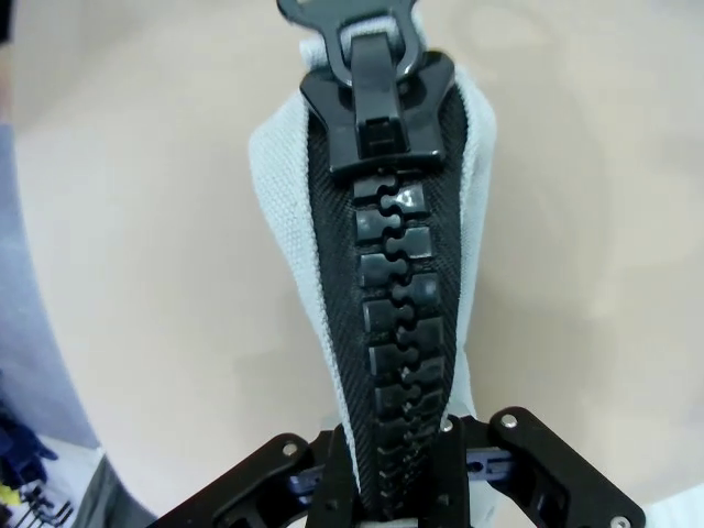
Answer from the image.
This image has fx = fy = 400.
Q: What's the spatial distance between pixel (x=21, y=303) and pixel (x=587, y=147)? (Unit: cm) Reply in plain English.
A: A straight line from pixel (x=21, y=303) to pixel (x=587, y=147) would be 201.8 centimetres long.
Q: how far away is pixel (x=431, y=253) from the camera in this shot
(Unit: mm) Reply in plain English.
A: The range from the camera to pixel (x=431, y=253) is 77 millimetres.
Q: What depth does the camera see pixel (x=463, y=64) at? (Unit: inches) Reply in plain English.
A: The distance between the lens and pixel (x=463, y=64) is 5.6 inches.
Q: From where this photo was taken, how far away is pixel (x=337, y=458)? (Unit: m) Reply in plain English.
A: The camera is separated from pixel (x=337, y=458) by 0.092 metres.
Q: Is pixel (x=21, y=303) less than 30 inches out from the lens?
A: Nope.
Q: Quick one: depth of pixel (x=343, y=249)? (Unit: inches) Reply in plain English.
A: The distance from the camera to pixel (x=343, y=249) is 3.1 inches.
